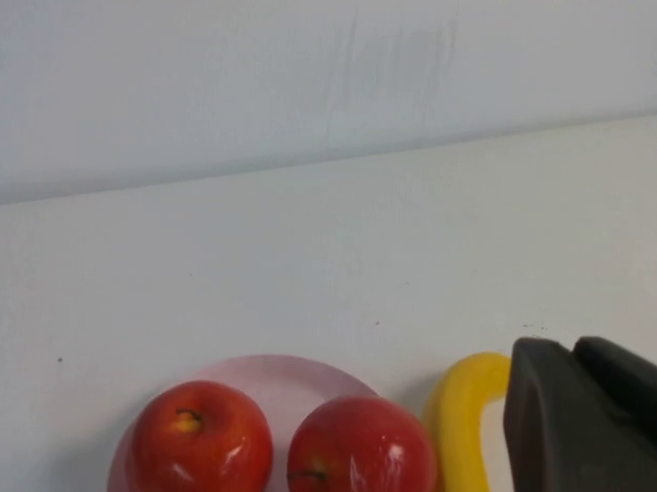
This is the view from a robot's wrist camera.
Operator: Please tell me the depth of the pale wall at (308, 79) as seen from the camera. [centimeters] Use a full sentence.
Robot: Seen from the camera, the pale wall at (308, 79) lies at a depth of 65 cm.
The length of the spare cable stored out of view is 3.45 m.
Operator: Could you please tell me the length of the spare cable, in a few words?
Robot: 3.45 m
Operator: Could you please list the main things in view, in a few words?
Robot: Two red apples, pink plate, yellow banana, dark gripper, white surface, pale wall.
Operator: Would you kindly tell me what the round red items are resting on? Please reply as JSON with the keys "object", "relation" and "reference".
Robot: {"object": "round red items", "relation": "on", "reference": "pink plate"}
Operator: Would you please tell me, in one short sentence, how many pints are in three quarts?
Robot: There are six pints in three quarts.
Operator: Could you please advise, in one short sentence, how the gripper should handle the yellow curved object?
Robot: Close the jaws gently around the middle of its curve and lift it slowly.
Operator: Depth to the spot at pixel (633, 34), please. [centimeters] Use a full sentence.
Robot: Relative to the camera, the spot at pixel (633, 34) sits at a depth of 77 cm.
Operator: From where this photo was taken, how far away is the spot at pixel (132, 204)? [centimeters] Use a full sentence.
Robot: In this image, the depth of the spot at pixel (132, 204) is roughly 62 cm.
